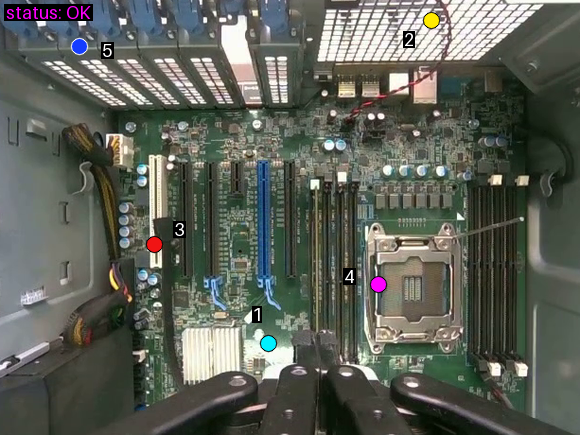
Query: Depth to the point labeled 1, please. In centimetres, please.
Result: I'd estimate 29.5 centimetres.
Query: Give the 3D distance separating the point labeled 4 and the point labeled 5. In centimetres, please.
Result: That's roughly 24.7 centimetres.
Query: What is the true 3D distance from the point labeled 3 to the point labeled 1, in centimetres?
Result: Straight line: 11.7 centimetres.
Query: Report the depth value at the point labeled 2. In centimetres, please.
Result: The camera is 19.7 centimetres from the point labeled 2.
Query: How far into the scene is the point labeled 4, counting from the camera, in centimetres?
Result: Maybe 29.1 centimetres.
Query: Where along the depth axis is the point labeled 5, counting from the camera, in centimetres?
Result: The point labeled 5 sits about 18.6 centimetres away.
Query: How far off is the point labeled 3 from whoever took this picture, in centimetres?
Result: Depth: 28.0 centimetres.
